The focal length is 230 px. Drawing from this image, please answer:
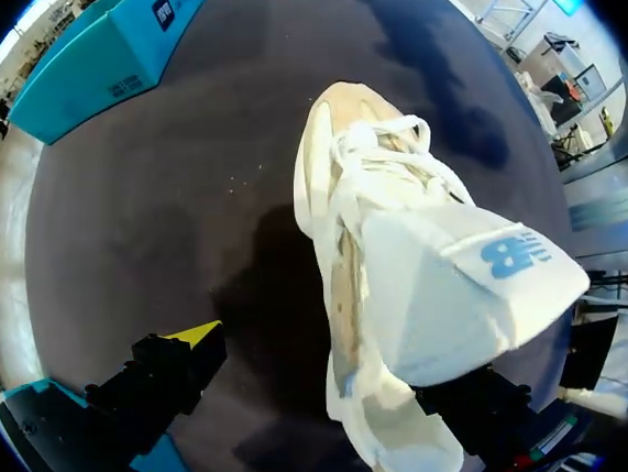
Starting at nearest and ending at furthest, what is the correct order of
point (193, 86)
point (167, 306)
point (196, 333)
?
point (196, 333), point (167, 306), point (193, 86)

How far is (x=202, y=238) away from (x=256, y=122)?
0.118m

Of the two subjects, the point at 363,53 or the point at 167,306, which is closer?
the point at 167,306

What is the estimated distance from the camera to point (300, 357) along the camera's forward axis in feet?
0.561

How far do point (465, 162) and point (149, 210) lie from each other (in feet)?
1.081

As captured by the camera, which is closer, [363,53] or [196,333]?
[196,333]

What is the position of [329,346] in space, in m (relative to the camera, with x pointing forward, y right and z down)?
(0.174, 0.013, 0.089)

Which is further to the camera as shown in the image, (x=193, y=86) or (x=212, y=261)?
(x=193, y=86)

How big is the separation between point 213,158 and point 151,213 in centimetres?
8.0

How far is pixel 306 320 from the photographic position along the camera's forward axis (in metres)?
0.176

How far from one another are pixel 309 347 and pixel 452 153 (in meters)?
0.237

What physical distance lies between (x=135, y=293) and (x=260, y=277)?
0.128 m

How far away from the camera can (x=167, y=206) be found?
0.181m

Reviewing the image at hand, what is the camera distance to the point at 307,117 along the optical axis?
0.662 ft

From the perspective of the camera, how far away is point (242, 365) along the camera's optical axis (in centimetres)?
16.6

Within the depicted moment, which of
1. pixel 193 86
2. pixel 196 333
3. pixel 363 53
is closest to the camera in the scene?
pixel 196 333

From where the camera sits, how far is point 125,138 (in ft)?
0.620

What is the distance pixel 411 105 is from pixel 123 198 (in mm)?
326

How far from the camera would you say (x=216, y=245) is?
0.589ft

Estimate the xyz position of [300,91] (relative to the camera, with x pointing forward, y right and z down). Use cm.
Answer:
(20.6, -1.3, -14.8)

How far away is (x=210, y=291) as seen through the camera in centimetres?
17.4

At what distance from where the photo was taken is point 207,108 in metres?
0.198

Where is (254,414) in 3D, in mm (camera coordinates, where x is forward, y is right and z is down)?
(159, -53, 160)
